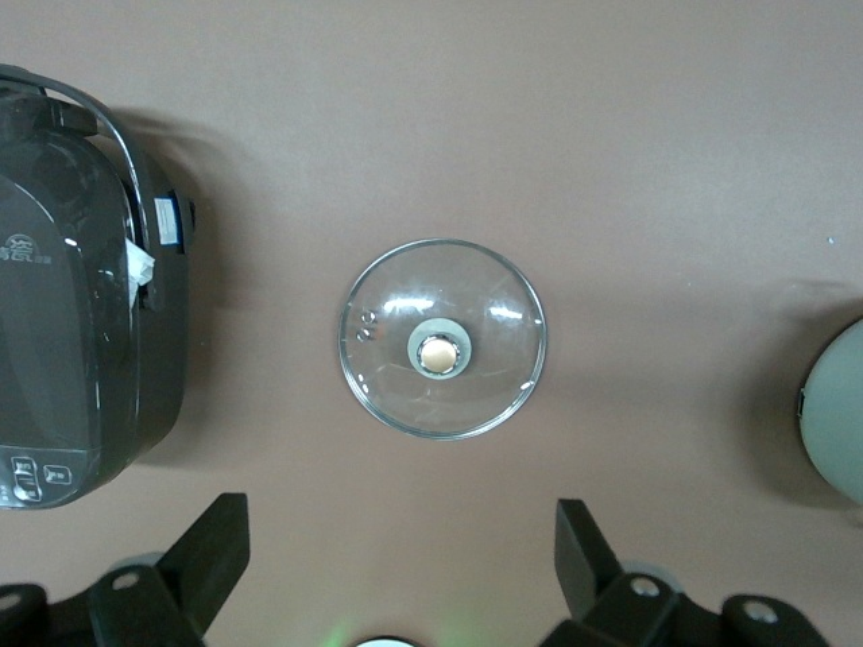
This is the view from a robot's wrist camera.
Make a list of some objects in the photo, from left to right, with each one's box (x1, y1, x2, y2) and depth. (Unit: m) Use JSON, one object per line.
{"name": "black kitchen appliance", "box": [0, 65, 193, 510], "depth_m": 0.430}
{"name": "glass pot lid", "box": [338, 239, 547, 439], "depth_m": 0.567}

